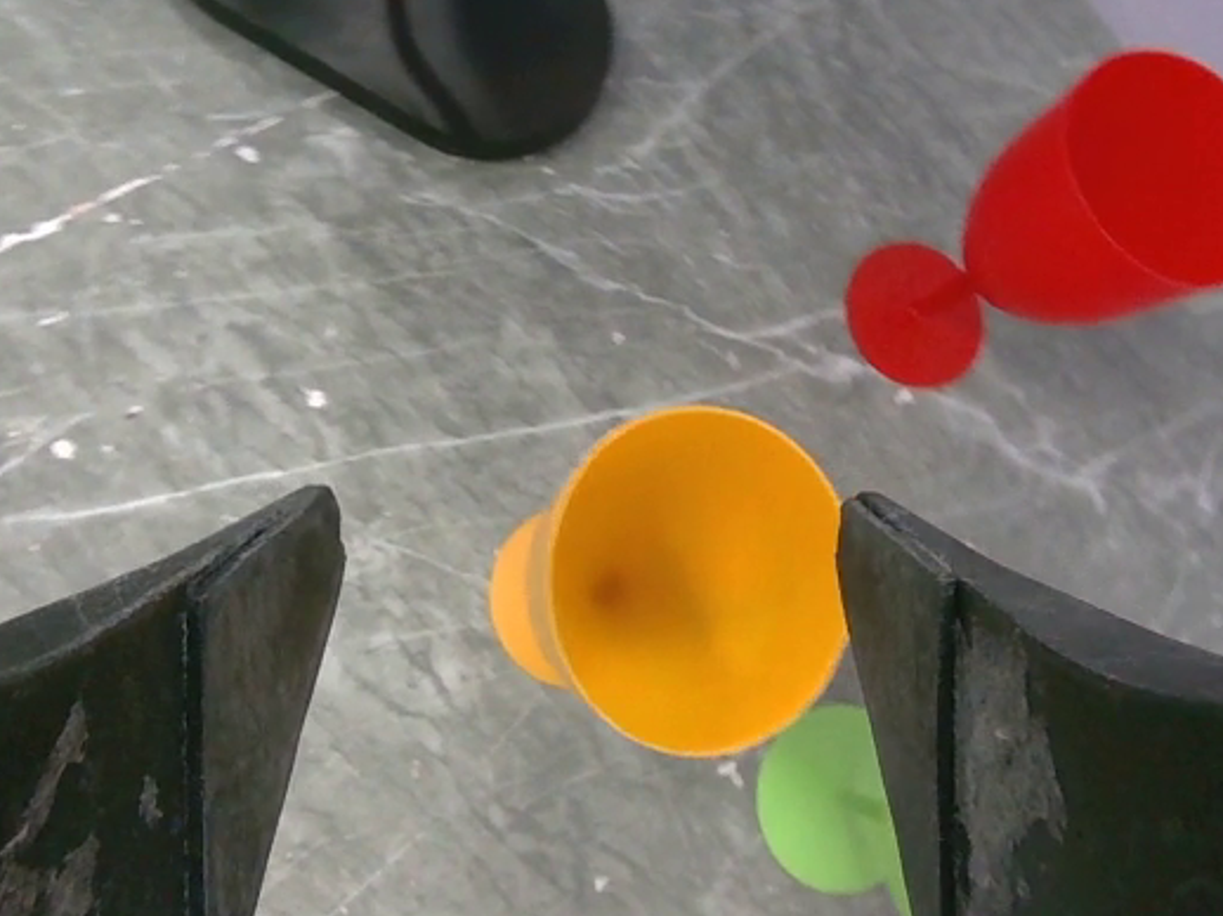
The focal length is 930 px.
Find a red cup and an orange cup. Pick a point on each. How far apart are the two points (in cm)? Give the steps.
Red cup: at (1134, 199), depth ≈ 34.6 cm
Orange cup: at (666, 596), depth ≈ 31.7 cm
Gap across the image ≈ 22.7 cm
Depth gap = 34.6 − 31.7 = 2.9 cm
Distance = √(gap across the image² + depth gap²) = √(22.7² + 2.9²) = 22.9 cm
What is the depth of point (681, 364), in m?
0.420
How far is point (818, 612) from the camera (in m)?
0.246
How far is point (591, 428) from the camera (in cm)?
40.3
